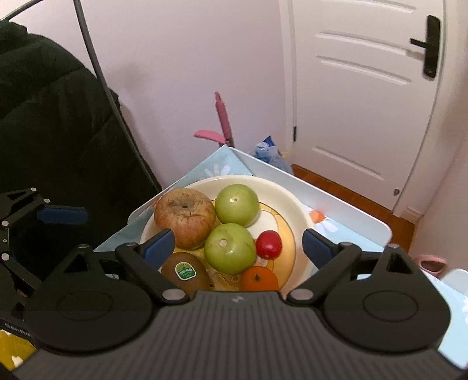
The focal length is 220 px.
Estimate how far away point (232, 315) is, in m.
0.049
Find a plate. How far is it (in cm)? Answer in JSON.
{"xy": [295, 205], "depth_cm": 25.2}
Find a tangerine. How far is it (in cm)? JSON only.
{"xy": [259, 278], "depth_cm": 18.8}
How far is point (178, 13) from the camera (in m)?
0.568
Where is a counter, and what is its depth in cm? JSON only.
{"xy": [336, 202], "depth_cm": 24.5}
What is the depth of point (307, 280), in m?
0.064
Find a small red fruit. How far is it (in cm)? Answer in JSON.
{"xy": [268, 244], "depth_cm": 22.3}
